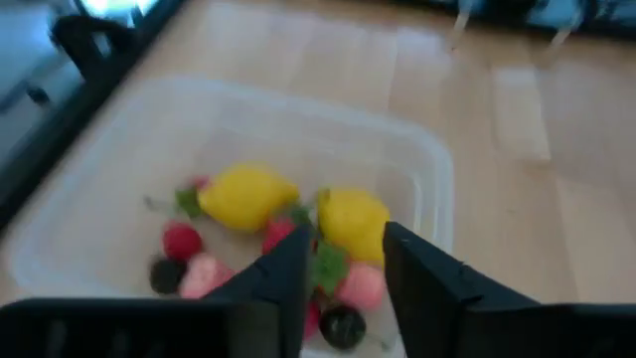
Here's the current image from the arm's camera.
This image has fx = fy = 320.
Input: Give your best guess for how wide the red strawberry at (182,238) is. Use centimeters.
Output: 2.3 cm.
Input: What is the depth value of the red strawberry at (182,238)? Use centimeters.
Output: 20.0 cm.
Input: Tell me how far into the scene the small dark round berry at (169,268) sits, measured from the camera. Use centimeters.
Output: 19.2 cm.
